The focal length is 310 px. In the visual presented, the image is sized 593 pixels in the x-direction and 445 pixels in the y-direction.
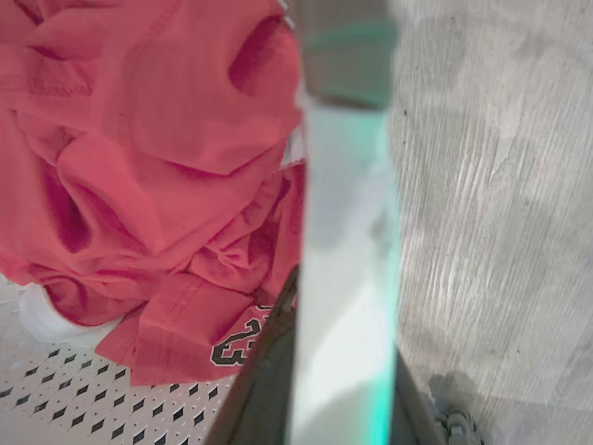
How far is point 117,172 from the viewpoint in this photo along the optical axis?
0.147m

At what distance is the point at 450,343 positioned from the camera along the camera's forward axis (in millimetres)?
324

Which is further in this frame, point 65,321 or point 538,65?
point 538,65

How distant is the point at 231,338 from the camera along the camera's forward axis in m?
0.183

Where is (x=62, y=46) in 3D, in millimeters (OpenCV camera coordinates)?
(-110, -83, 145)

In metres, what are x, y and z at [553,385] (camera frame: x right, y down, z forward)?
(0.286, 0.183, 0.308)

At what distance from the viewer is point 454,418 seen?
0.335m

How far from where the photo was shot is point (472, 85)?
0.258 metres

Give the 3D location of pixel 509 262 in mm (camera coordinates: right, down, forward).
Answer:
(216, 41, 290)

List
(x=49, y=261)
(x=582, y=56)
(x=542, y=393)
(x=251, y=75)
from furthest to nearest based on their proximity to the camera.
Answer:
(x=542, y=393)
(x=582, y=56)
(x=49, y=261)
(x=251, y=75)

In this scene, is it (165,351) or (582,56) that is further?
(582,56)

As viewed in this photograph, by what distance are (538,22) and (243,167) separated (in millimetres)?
283

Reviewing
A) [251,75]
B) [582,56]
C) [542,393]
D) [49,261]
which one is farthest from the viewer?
[542,393]

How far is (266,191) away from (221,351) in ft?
0.317

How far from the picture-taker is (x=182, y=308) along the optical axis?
0.592ft

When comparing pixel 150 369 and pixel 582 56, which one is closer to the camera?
pixel 150 369

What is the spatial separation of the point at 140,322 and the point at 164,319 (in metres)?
0.015

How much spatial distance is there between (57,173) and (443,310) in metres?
0.345

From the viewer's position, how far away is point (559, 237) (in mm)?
271

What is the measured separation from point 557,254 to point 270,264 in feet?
0.942

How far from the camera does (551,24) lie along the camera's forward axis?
229mm

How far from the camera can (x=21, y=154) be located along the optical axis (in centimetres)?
15.7

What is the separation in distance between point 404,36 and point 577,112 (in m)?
0.167
